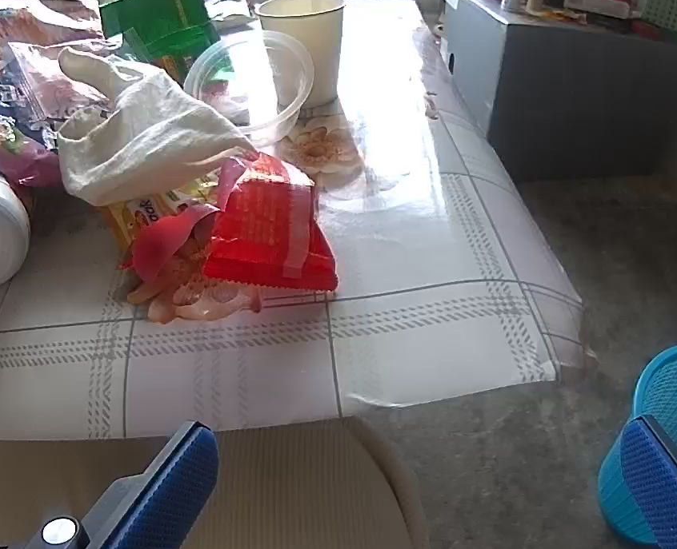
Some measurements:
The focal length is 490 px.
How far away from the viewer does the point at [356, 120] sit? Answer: around 38 cm
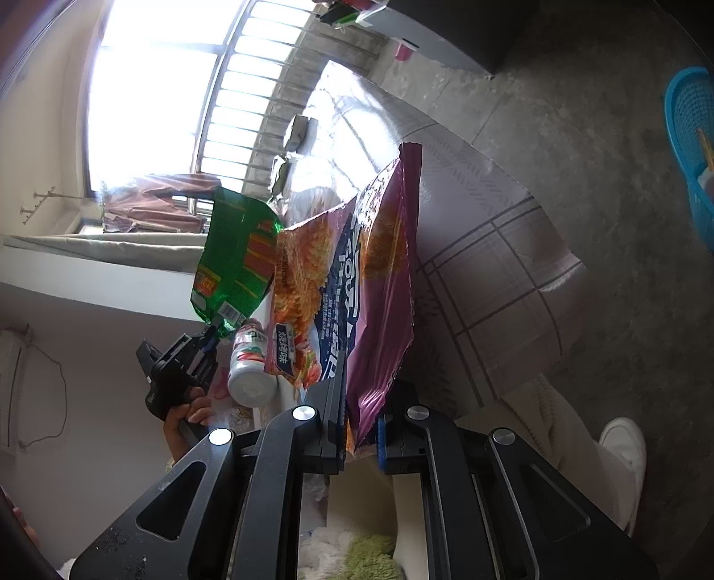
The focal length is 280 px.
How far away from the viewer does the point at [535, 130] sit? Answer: around 49 cm
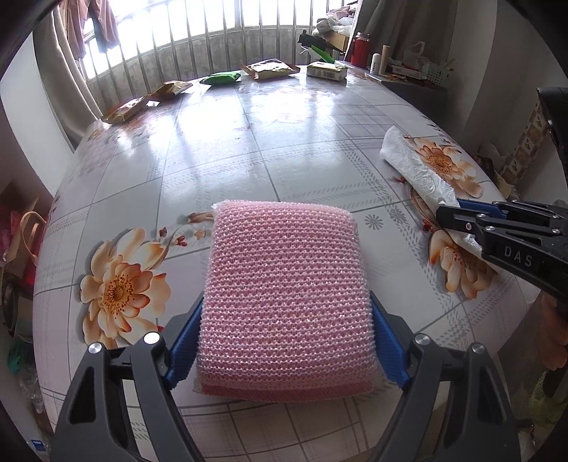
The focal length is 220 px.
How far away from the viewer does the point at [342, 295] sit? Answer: around 9 cm
